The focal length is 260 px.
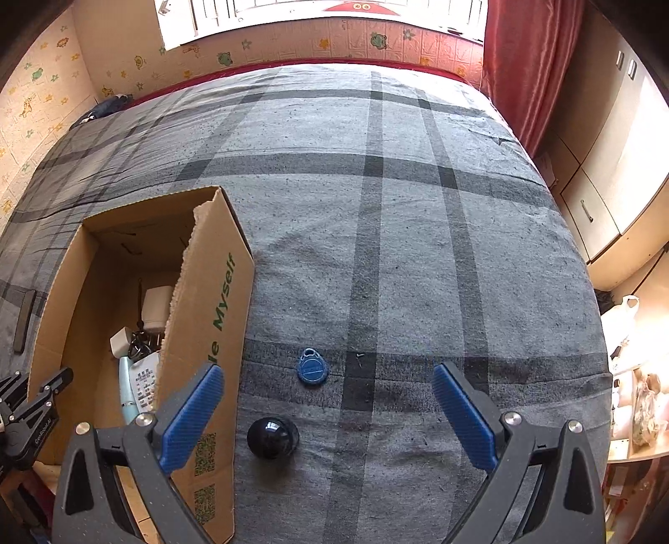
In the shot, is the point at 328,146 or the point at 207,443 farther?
the point at 328,146

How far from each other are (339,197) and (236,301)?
19.2 centimetres

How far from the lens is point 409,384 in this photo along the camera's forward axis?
21.6cm

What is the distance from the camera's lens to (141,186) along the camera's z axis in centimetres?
37.9

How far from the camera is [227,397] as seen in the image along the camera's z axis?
0.190m

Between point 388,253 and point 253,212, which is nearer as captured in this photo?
point 388,253

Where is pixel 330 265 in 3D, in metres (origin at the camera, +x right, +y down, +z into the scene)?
(0.001, -0.027, 0.274)

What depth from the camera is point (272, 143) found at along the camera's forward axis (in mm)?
393

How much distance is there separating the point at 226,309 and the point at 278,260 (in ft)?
0.320

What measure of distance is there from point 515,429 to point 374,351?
0.571 ft

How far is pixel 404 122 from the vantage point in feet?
1.377

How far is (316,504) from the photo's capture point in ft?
0.546

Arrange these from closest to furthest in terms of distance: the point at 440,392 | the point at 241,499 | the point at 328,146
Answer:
the point at 440,392
the point at 241,499
the point at 328,146

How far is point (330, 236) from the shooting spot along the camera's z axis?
0.292 metres

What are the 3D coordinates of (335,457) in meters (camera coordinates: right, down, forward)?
(0.005, 0.143, 0.189)

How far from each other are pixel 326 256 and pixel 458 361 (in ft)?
0.576

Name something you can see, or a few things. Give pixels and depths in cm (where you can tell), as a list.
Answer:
- cardboard box (213, 301): 17.7 cm
- blue key fob (312, 368): 22.4 cm
- black ball (272, 437): 17.0 cm
- dark phone (23, 319)
- red curtain (527, 62)

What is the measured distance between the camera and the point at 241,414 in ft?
0.681
